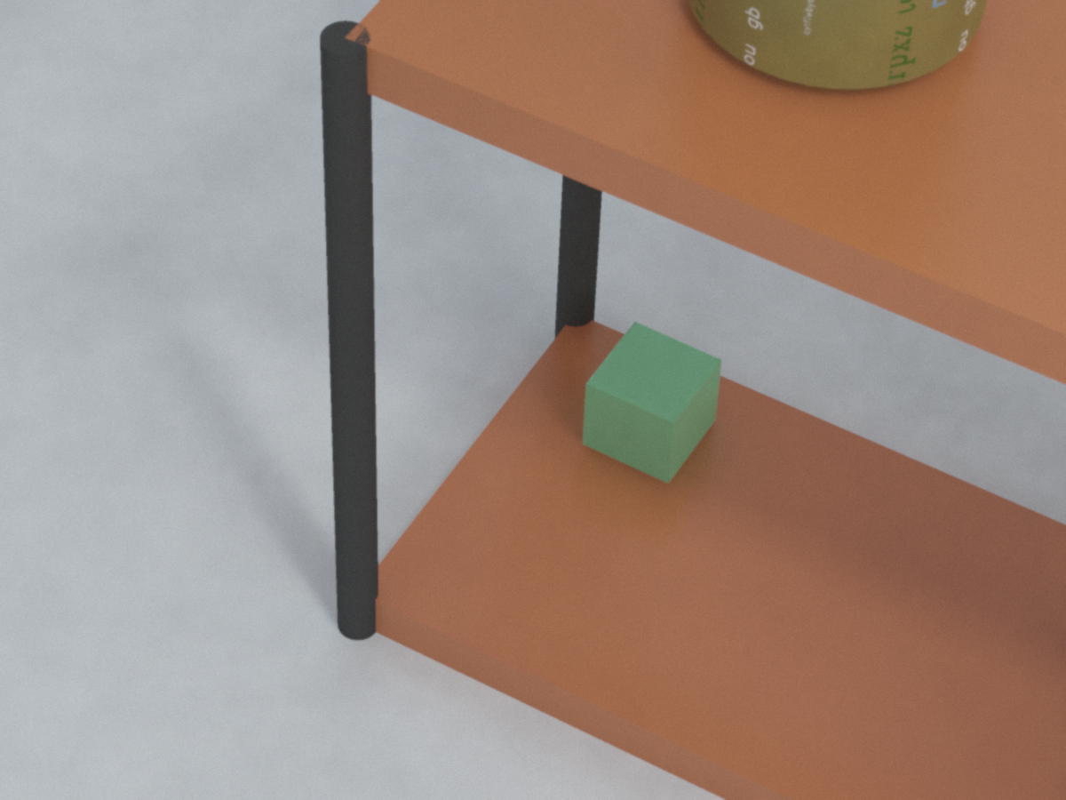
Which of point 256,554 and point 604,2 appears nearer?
point 604,2

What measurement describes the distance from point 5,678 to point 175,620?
6.2 cm

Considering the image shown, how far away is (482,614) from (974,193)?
0.29 m

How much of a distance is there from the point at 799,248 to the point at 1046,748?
0.876 feet

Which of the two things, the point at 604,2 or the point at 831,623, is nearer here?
the point at 604,2

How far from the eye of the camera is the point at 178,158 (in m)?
1.25

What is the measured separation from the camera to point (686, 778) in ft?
3.46

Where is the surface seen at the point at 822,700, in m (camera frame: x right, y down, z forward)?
(0.097, 0.101, 1.058)

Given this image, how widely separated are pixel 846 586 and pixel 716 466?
69 mm

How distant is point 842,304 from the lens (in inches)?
47.44

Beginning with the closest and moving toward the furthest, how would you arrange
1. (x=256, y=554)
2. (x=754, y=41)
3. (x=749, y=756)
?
(x=754, y=41) < (x=749, y=756) < (x=256, y=554)

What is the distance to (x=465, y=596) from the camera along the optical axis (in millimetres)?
1083

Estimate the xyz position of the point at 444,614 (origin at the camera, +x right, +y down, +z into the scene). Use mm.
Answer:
(-30, 73, 1078)

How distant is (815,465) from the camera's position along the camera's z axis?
112.7cm

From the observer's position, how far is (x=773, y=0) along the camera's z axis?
860mm

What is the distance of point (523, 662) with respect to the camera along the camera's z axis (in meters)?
1.06

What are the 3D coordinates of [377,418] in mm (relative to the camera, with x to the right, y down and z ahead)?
(-57, 7, 1160)

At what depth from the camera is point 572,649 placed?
1.07 m

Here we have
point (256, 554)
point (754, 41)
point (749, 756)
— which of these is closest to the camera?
point (754, 41)

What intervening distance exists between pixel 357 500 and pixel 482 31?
0.20 meters

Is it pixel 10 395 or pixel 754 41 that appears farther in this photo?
pixel 10 395

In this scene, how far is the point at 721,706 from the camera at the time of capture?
105.5 centimetres

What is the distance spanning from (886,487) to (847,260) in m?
0.28
